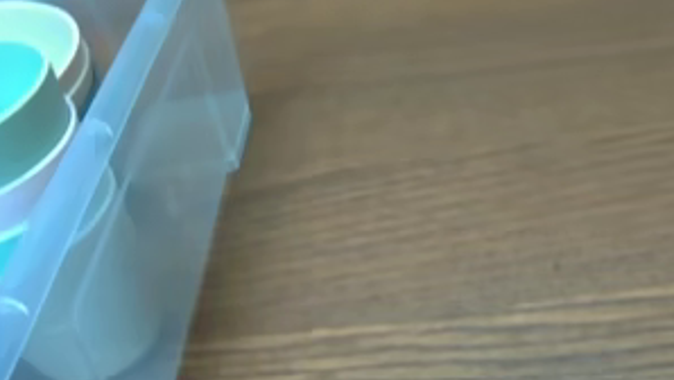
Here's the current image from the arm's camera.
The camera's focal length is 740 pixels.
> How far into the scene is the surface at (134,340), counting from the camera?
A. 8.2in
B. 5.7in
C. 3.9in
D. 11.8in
D. 11.8in
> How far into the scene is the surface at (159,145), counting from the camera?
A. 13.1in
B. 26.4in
A. 13.1in
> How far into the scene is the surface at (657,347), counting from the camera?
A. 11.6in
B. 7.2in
A. 11.6in
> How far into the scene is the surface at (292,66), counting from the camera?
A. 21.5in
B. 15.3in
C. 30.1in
A. 21.5in
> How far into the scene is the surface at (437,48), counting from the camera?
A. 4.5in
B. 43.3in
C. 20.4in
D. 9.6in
C. 20.4in
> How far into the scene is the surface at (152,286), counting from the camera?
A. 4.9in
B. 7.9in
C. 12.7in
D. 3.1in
C. 12.7in
